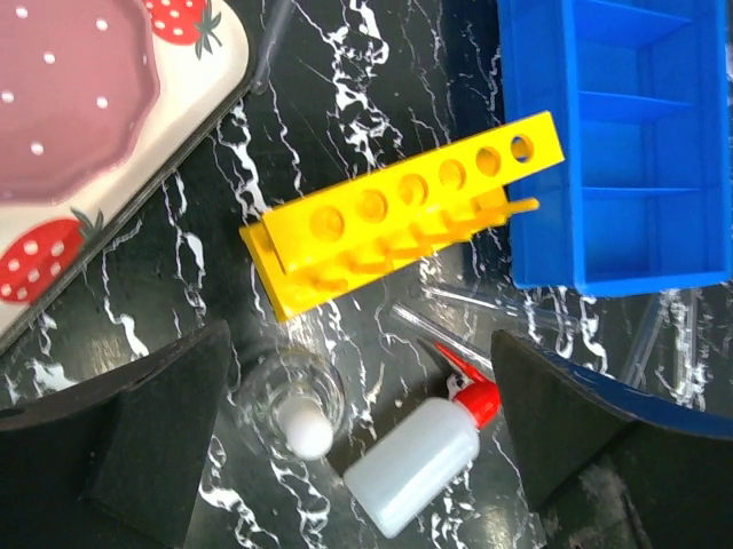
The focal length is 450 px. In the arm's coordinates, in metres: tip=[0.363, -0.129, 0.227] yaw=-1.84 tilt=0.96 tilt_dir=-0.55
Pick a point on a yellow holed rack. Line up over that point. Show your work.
Yellow holed rack: at (326, 243)
Where the gripper would land: (261, 312)
Error right in the picture ≈ 0.024 m
Error up in the picture ≈ 0.045 m
Picture right, in the arm's axes = (cos(yaw), sin(yaw)) = (cos(-1.84), sin(-1.84)) = (-0.266, -0.964)
Picture up, in the arm's axes = (-sin(yaw), cos(yaw)) = (0.964, -0.266)
Move = error right × picture right + error up × picture up = 0.024 × (-0.266, -0.964) + 0.045 × (0.964, -0.266) = (0.037, -0.035) m
Target = tip + move = (0.363, -0.129) + (0.037, -0.035) = (0.400, -0.164) m
Distance to move = √(0.037² + (-0.035)²) = 0.051 m
Lined up to begin with (within 0.02 m)? 0.051 ≥ 0.02, so no
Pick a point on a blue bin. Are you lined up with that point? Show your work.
Blue bin: at (632, 217)
Where the gripper would land: (261, 312)
Error right in the picture ≈ 0.392 m
Error up in the picture ≈ 0.103 m
Picture right, in the arm's axes = (cos(yaw), sin(yaw)) = (cos(-1.84), sin(-1.84)) = (-0.266, -0.964)
Picture up, in the arm's axes = (-sin(yaw), cos(yaw)) = (0.964, -0.266)
Move = error right × picture right + error up × picture up = 0.392 × (-0.266, -0.964) + 0.103 × (0.964, -0.266) = (-0.005, -0.405) m
Target = tip + move = (0.363, -0.129) + (-0.005, -0.405) = (0.358, -0.534) m
Distance to move = √((-0.005)² + (-0.405)²) = 0.405 m
Lined up (within 0.02 m)? 0.405 ≥ 0.02, so no
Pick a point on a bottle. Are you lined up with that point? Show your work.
Bottle: at (401, 475)
Where the gripper would land: (261, 312)
Error right in the picture ≈ 0.098 m
Error up in the picture ≈ -0.120 m
Picture right, in the arm's axes = (cos(yaw), sin(yaw)) = (cos(-1.84), sin(-1.84)) = (-0.266, -0.964)
Picture up, in the arm's axes = (-sin(yaw), cos(yaw)) = (0.964, -0.266)
Move = error right × picture right + error up × picture up = 0.098 × (-0.266, -0.964) + (-0.120) × (0.964, -0.266) = (-0.142, -0.063) m
Target = tip + move = (0.363, -0.129) + (-0.142, -0.063) = (0.221, -0.192) m
Distance to move = √((-0.142)² + (-0.063)²) = 0.155 m
Lined up (within 0.02 m)? 0.155 ≥ 0.02, so no
